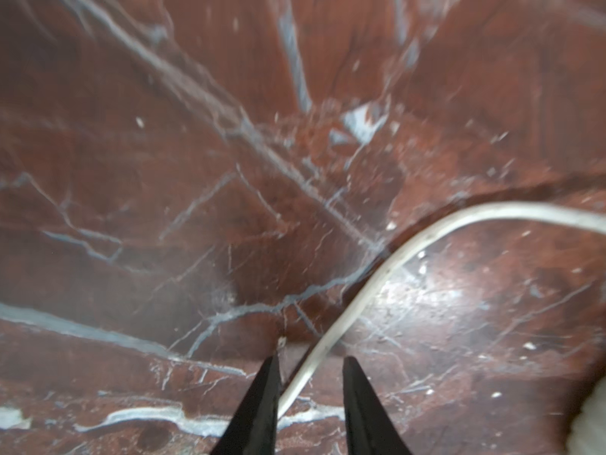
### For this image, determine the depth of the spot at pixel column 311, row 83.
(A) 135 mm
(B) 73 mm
B

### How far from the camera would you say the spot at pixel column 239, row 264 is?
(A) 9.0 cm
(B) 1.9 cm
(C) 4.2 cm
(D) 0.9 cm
A

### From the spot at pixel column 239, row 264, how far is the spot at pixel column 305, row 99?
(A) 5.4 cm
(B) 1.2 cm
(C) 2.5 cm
A

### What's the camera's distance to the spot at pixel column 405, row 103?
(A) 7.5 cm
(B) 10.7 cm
A

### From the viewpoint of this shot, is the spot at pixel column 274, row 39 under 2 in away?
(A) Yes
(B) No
B

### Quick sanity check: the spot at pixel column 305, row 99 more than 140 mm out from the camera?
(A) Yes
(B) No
B

